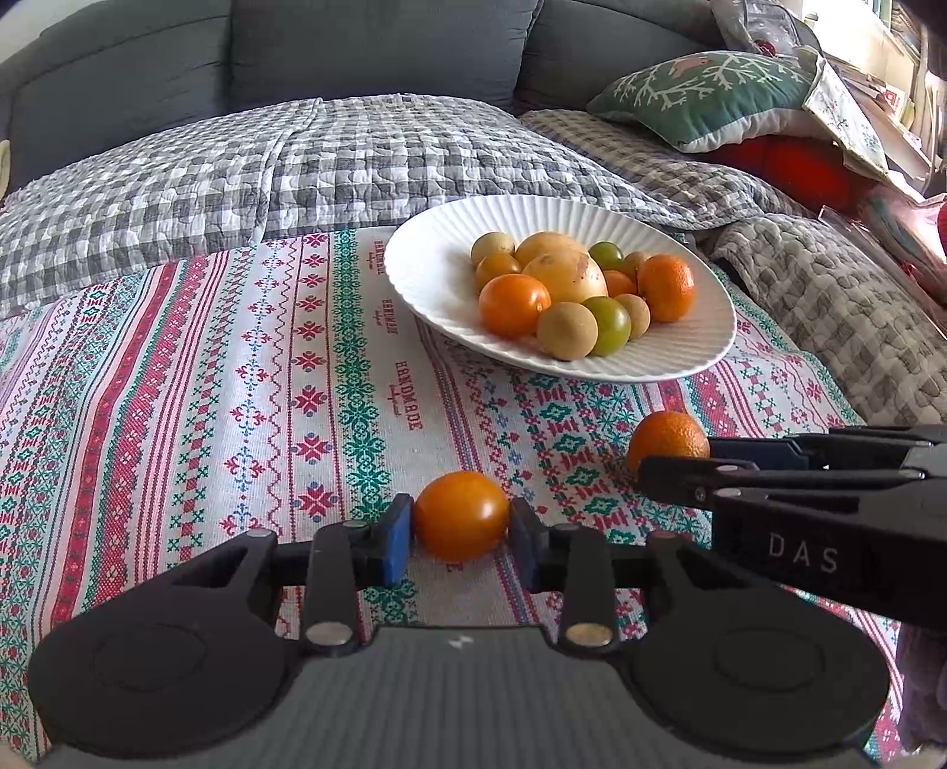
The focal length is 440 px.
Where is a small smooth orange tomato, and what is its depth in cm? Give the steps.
Pixel: (461, 511)
Edge pixels: (416, 538), (504, 494)
Span in the image = √((504 − 416)² + (538 − 494)²) = 98 px
True span ≈ 3.3 cm
Distance from the camera = focal length × true span ÷ span in the image = 440 × 3.3 ÷ 98 = 14.8 cm
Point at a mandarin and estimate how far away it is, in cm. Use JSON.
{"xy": [666, 278], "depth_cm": 22.0}
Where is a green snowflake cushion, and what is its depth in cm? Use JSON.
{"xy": [702, 102], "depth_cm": 38.1}
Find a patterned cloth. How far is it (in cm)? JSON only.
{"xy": [179, 407], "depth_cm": 19.6}
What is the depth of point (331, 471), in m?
0.18
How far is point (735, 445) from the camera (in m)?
0.16
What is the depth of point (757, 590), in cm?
6.2
